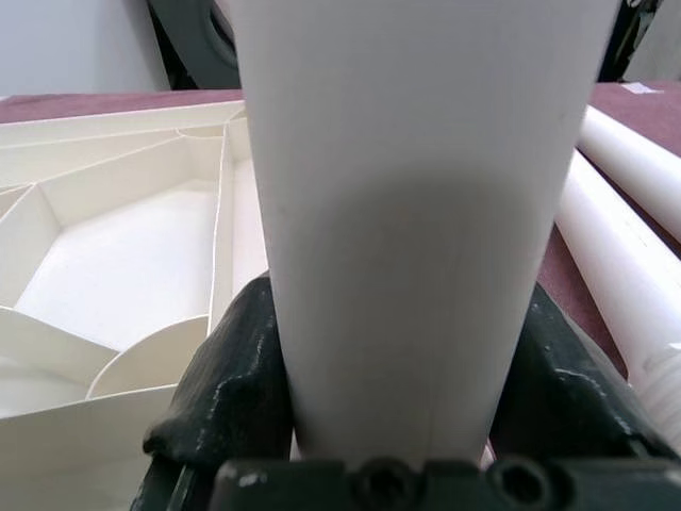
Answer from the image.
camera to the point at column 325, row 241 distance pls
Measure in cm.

Somewhere near 5.4 cm.

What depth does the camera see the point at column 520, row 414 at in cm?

6.5 cm, roughly.

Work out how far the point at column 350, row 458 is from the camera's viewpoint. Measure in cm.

That's 6.7 cm.

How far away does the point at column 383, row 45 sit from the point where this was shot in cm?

Approximately 5.2 cm.

